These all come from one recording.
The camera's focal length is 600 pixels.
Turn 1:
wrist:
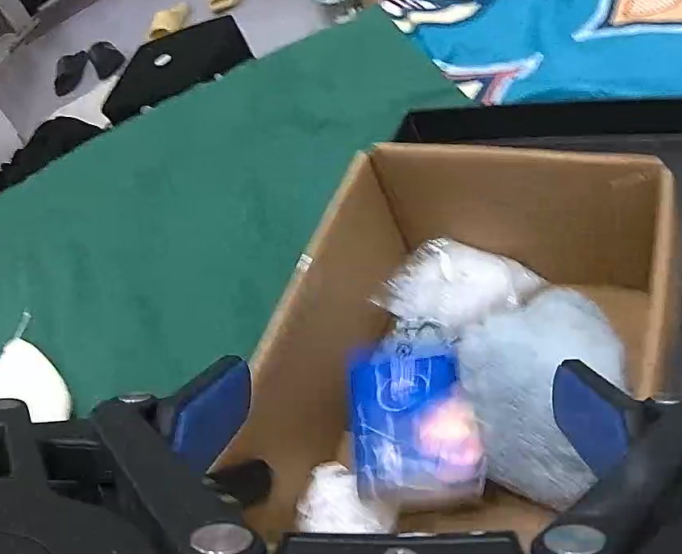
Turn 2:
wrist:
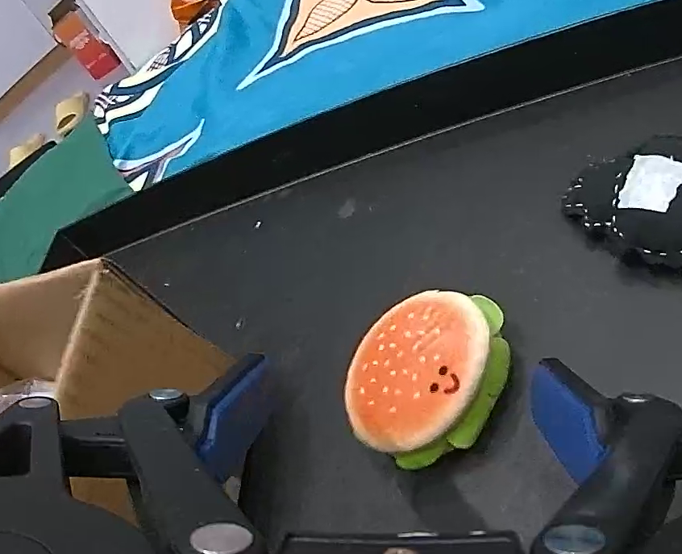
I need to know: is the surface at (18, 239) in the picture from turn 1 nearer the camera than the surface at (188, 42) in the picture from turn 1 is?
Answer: yep
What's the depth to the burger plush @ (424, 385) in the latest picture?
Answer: 18 cm
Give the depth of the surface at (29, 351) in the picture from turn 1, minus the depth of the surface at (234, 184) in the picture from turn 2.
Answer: 14 cm
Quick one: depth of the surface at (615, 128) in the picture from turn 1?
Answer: 35 cm
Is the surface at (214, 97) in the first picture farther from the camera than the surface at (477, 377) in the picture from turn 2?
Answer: yep
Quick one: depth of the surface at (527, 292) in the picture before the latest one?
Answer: 29 cm
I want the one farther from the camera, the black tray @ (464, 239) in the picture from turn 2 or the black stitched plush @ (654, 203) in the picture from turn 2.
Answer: the black tray
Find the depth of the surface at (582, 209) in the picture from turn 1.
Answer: 26 cm
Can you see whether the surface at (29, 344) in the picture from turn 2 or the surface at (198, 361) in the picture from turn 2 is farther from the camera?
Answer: the surface at (29, 344) in the picture from turn 2
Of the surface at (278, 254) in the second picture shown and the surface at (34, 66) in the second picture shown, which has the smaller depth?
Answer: the surface at (278, 254) in the second picture shown
